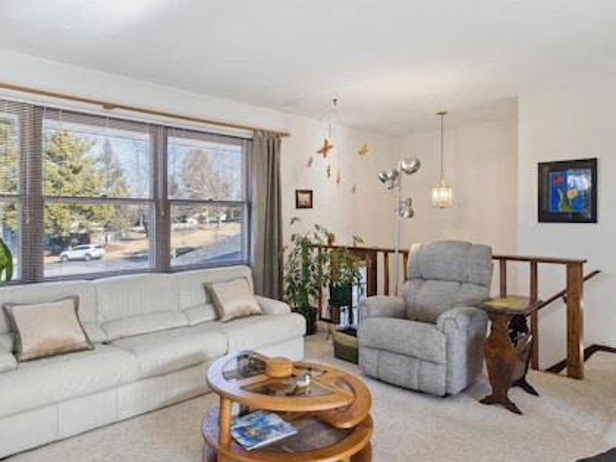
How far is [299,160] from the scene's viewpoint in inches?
212

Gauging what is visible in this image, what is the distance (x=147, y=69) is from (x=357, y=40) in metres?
1.79

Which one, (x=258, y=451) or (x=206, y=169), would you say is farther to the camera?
(x=206, y=169)

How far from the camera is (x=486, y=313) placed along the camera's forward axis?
10.7 feet

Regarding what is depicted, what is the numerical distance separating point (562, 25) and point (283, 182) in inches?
123

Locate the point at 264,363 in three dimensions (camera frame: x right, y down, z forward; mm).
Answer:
(-253, 759, 2622)

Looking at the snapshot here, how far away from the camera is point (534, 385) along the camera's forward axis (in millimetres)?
3451

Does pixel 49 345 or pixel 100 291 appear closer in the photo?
pixel 49 345

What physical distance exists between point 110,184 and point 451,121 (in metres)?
4.14

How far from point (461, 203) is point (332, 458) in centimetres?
484

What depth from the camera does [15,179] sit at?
337 centimetres

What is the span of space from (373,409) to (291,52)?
257 cm

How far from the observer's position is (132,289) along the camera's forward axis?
11.7 feet

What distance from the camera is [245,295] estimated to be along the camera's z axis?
3949mm

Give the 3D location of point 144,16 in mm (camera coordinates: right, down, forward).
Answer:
(-1008, -1317, 2703)

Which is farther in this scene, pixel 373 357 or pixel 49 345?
pixel 373 357

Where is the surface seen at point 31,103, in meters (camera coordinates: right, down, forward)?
(-2.15, -0.99, 3.41)

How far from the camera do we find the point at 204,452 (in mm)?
2377

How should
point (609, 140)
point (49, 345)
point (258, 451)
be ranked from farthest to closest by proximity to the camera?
point (609, 140)
point (49, 345)
point (258, 451)

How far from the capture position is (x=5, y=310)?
2855 millimetres

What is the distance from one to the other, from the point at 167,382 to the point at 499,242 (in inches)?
180

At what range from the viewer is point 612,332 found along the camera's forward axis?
4.30 metres

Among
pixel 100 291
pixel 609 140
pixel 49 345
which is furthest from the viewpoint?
pixel 609 140
